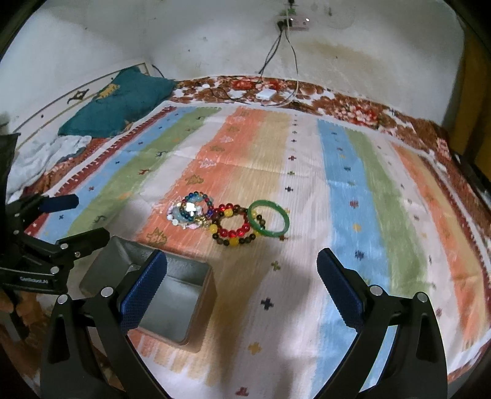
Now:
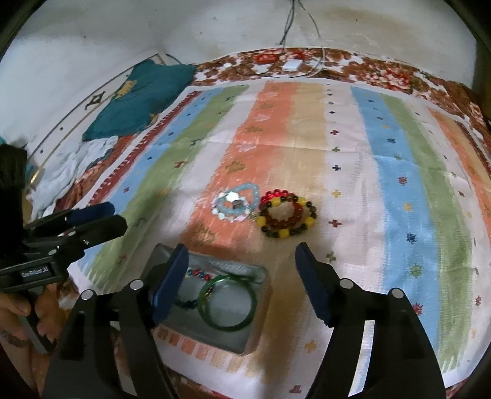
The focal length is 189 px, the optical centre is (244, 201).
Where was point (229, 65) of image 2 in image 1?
[207, 86]
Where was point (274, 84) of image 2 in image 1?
[245, 110]
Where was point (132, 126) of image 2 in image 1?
[106, 129]
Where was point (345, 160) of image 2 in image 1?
[298, 182]
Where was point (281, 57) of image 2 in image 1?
[257, 86]
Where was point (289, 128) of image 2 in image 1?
[250, 151]
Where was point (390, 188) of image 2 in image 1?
[340, 210]
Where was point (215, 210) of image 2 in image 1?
[170, 216]
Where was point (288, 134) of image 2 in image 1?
[247, 156]
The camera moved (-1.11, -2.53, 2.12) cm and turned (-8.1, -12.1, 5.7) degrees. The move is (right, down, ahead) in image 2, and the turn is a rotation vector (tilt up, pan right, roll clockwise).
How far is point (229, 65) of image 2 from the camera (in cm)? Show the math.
Match in image 1: (207, 86)
Lens distortion: too large to triangulate
Depth ≈ 81.2 cm
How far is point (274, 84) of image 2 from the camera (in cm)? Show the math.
Match in image 1: (245, 110)
Lens distortion: too large to triangulate
Depth ≈ 59.1 cm
